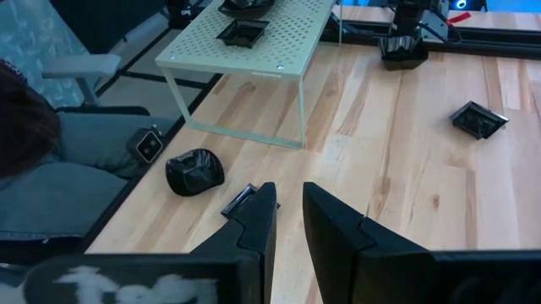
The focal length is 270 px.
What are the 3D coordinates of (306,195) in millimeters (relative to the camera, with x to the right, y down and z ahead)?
(13, 16, 97)

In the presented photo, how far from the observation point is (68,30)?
2.007 metres

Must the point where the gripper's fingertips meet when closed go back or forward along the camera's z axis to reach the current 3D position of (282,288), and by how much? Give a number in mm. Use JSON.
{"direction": "forward", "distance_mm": 221}

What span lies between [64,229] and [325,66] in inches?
22.26

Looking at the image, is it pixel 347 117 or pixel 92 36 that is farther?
pixel 92 36

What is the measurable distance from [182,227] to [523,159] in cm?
50.6

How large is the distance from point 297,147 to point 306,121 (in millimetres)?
64

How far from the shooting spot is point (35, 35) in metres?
1.794

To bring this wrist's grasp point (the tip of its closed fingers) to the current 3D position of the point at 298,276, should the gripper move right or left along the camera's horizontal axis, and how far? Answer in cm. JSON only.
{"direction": "right", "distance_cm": 2.6}

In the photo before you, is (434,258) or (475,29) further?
(475,29)

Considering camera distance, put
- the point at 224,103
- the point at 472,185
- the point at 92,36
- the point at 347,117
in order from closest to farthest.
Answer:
the point at 472,185, the point at 347,117, the point at 224,103, the point at 92,36

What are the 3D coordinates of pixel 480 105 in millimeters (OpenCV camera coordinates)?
(365, -77, 468)

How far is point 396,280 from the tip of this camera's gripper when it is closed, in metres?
0.066

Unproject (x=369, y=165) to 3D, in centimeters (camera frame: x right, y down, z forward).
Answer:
(15.6, 2.3, 42.4)

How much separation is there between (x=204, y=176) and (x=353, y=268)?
0.383 meters

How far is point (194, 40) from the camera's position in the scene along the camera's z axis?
0.437 meters

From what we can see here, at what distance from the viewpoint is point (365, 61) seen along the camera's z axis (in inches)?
23.27

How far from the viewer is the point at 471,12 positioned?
644 mm

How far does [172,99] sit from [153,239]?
5.918 feet

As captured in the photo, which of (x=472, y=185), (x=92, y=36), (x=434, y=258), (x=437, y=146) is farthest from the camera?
(x=92, y=36)

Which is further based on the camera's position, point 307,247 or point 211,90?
point 211,90

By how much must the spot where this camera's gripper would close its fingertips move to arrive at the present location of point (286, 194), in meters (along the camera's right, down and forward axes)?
(0.015, 0.048, 0.303)

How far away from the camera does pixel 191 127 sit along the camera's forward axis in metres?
0.531

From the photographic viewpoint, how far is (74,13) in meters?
2.256

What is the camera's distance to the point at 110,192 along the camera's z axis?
1.489ft

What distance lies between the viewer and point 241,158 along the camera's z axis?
46.8 centimetres

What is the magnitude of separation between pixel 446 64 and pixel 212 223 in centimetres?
54.1
